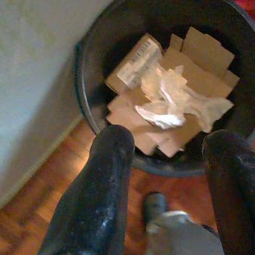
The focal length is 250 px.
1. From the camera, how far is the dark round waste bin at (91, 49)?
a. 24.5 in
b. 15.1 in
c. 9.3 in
b.
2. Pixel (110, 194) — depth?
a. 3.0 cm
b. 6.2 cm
b.
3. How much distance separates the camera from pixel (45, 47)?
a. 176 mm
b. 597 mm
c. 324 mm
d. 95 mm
c.
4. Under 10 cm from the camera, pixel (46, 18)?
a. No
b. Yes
a.
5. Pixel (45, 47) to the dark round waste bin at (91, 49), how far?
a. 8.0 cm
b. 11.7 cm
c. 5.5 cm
a.
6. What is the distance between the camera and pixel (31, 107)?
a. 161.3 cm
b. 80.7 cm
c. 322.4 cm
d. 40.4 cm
d.
